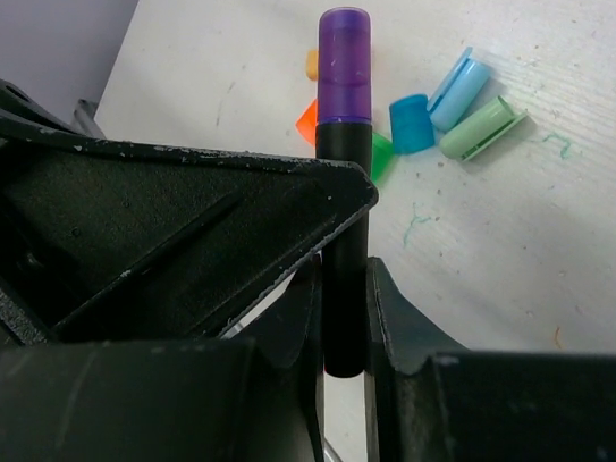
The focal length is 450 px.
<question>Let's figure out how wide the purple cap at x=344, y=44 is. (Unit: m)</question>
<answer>0.015m</answer>
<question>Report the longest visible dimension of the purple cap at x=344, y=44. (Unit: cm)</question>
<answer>3.2cm</answer>
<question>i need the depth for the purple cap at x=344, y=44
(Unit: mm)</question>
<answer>122mm</answer>
